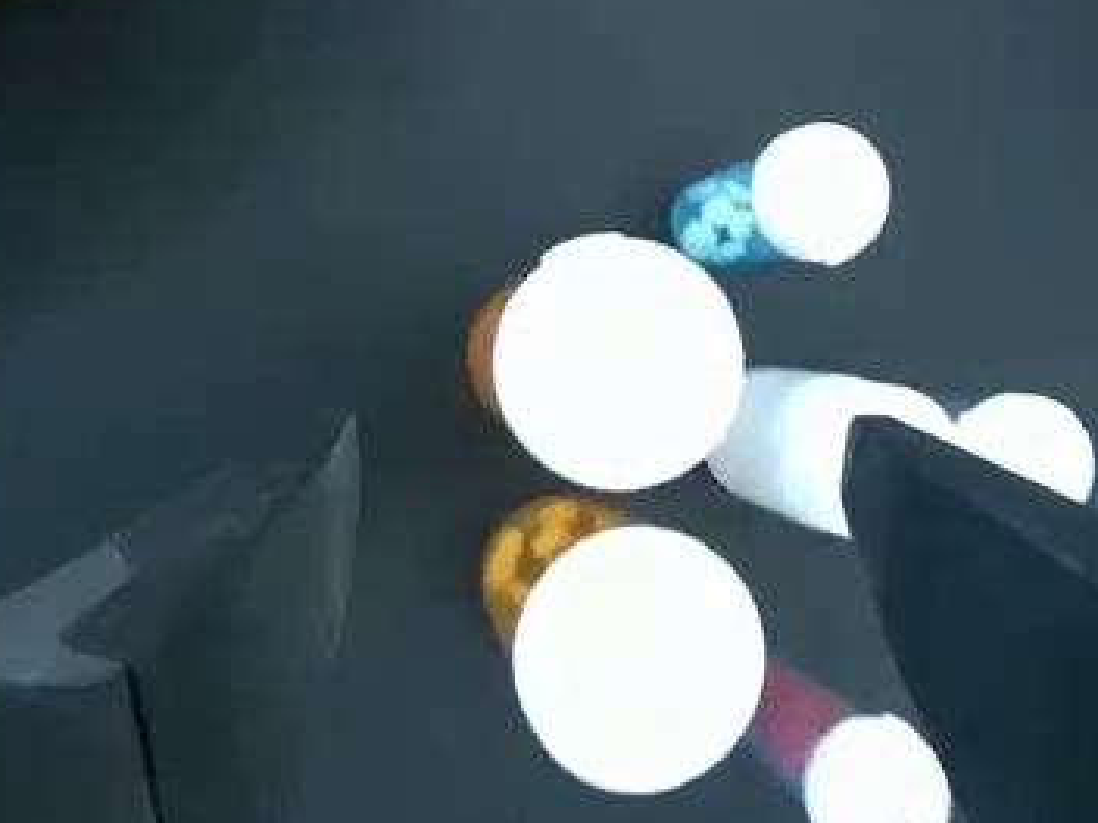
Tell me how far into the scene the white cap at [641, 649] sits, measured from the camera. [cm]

18.7 centimeters

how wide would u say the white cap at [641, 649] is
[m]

0.047 meters

